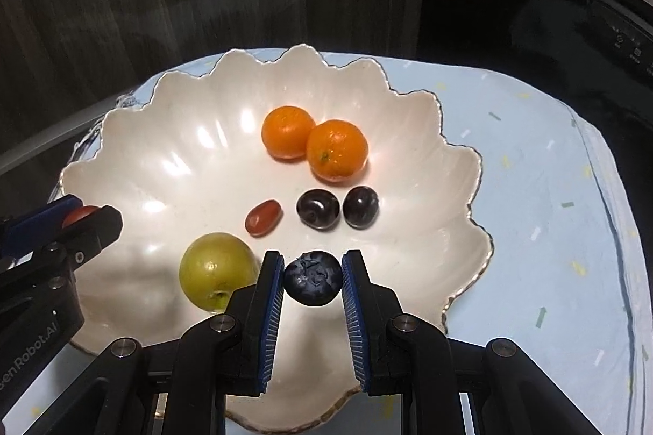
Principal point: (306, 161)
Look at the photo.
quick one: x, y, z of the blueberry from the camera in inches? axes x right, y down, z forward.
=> 0.0, 1.5, 4.4
